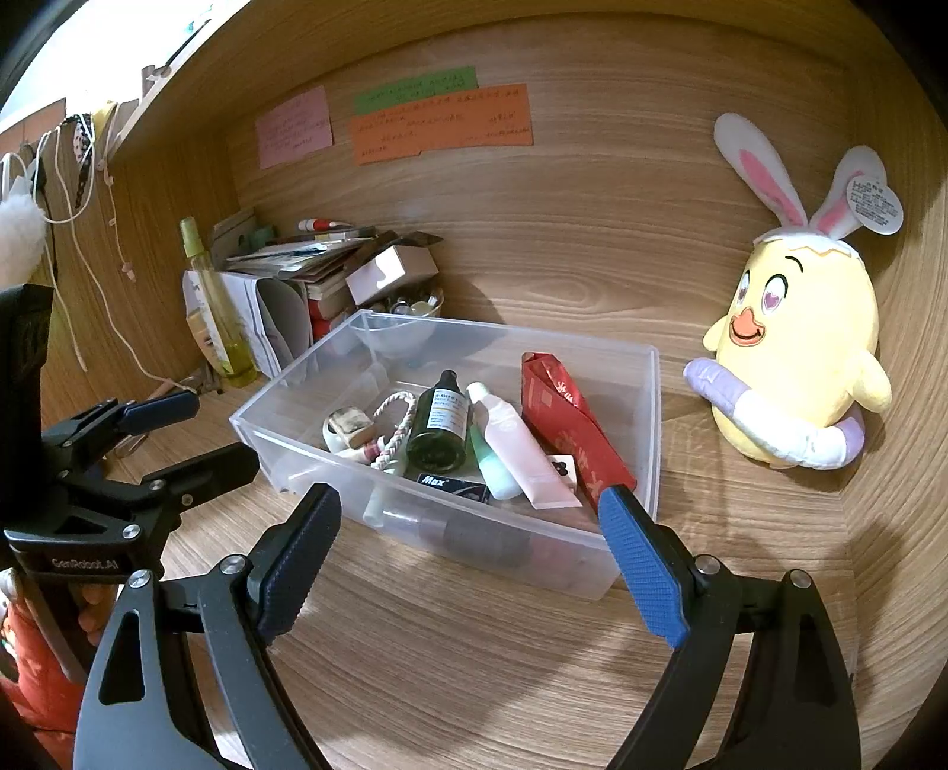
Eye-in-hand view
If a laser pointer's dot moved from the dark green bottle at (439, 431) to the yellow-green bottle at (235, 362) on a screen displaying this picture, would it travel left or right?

left

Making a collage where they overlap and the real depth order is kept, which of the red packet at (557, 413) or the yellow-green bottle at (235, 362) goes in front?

the red packet

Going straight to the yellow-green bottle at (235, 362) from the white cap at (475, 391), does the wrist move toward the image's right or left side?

left

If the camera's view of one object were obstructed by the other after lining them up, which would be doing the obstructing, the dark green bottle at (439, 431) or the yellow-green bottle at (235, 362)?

the dark green bottle

